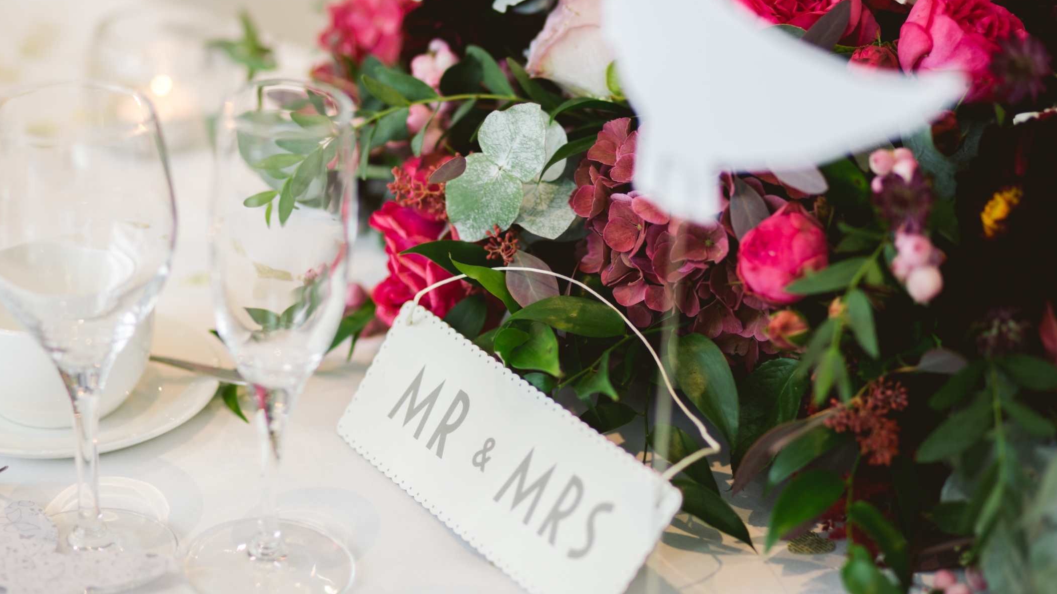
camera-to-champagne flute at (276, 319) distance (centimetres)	47.2
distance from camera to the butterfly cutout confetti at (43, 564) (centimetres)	49.0
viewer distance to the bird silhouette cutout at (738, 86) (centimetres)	38.7
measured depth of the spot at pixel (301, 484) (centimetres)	56.6
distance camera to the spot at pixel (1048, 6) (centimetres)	55.2
